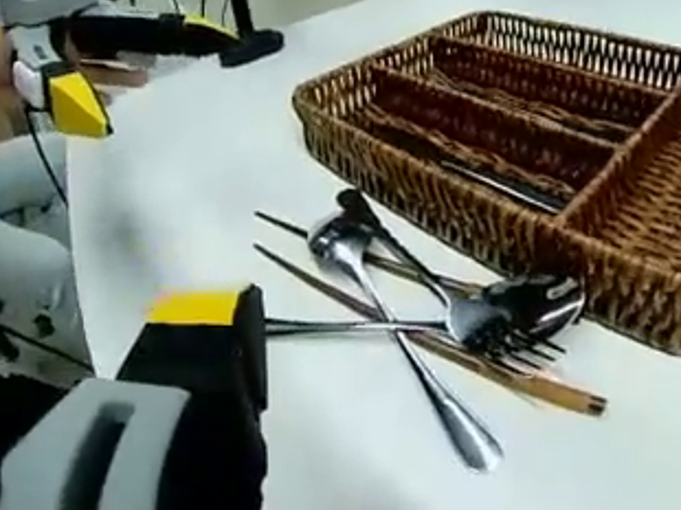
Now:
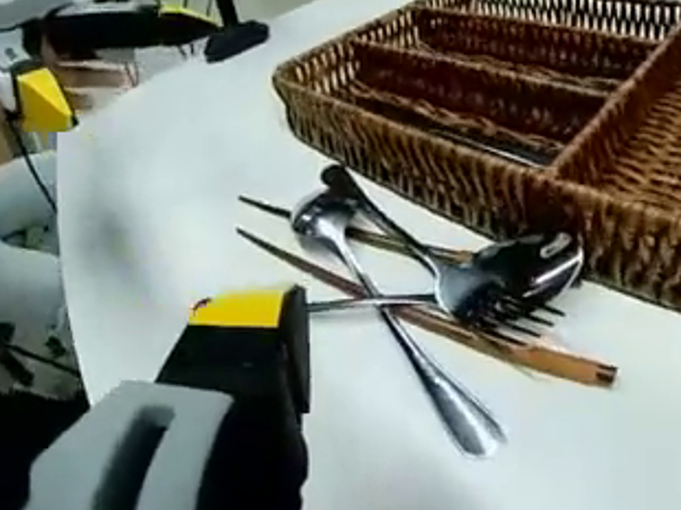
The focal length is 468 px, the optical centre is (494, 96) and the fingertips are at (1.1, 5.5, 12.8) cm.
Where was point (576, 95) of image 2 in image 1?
[587, 144]
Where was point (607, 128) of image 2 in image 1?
[613, 180]
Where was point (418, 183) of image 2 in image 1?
[432, 215]
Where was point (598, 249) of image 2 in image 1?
[597, 291]
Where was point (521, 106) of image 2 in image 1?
[532, 147]
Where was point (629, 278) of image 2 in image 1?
[623, 319]
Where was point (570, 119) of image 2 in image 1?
[578, 164]
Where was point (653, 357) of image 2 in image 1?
[641, 392]
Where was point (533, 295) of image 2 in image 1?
[538, 332]
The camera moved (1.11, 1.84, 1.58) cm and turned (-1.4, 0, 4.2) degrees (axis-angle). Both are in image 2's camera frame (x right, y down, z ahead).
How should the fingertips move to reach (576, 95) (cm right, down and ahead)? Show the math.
Match in image 1: (587, 144)
Lens distortion: small
Corrected for the turn = (587, 144) rotated by (1.4, 0, -4.2) degrees = (590, 126)
Disparity in y = 126 - 95 = 31 px
Pixels from centre = 126 - 96 = 30 px
Depth = (focal length * move down - pixels from centre * move ahead) / disparity = (468 * 1.84 - 30 * 1.58) / 31 = (861.12 - 47.4) / 31 = 813.72 / 31 = 26.2 cm
Right of the camera = (x - centre x) * depth / focal length = (576 - 494) * 26.2 / 468 = 4.6 cm
Down from the camera = (y - centre y) * depth / focal length = (95 - 96) * 26.2 / 468 = -0.1 cm
Offset = (right, down, depth) - fingertips = (4.6, -0.1, 26.2) - (1.1, 5.5, 12.8) = (3.5, -5.6, 13.4) cm
Between the fingers? no
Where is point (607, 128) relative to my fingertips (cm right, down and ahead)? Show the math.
Match in image 1: (613, 180)
Lens distortion: too large to triangulate
Depth: about 24.2 cm
Right of the camera = (x - centre x) * depth / focal length = (607 - 494) * 24.2 / 468 = 5.8 cm
Down from the camera = (y - centre y) * depth / focal length = (128 - 96) * 24.2 / 468 = 1.7 cm
Offset = (right, down, depth) - fingertips = (5.8, 1.7, 24.2) - (1.1, 5.5, 12.8) = (4.7, -3.8, 11.4) cm
Between the fingers? no
